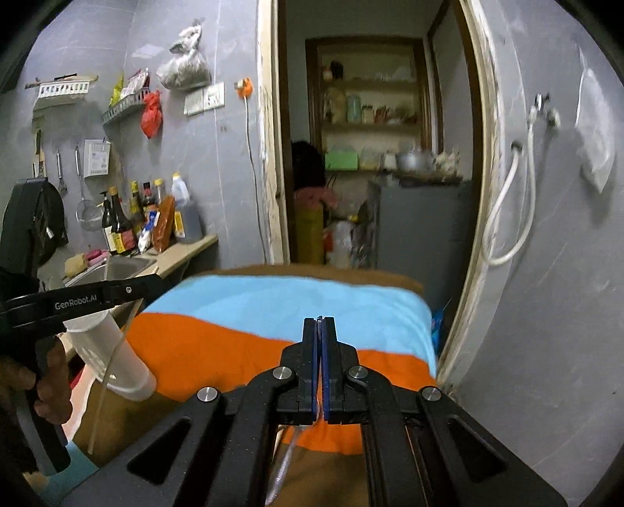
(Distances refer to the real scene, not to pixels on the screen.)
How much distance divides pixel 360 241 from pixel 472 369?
3.873 ft

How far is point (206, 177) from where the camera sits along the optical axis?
748 millimetres

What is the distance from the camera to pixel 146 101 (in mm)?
590

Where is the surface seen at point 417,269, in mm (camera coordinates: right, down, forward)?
(521, 31, 1132)

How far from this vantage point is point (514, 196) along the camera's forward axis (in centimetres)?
54.1

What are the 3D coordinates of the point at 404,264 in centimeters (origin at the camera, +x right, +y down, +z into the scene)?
(44.8, 0.8, 112.9)

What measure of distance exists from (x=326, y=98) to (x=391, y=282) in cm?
181.1

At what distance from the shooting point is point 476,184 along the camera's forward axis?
65.4 centimetres

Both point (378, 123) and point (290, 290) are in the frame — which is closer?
point (290, 290)

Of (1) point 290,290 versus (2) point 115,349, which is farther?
(1) point 290,290

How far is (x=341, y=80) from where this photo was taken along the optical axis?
152.2 centimetres

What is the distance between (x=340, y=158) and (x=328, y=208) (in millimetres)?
409

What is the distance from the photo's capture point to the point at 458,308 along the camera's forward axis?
2.706ft

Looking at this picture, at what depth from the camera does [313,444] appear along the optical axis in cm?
19.5

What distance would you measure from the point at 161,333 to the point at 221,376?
6.13 inches

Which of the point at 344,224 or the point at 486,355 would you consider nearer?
the point at 486,355

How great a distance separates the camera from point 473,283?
2.368ft

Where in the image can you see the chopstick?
(107, 374)
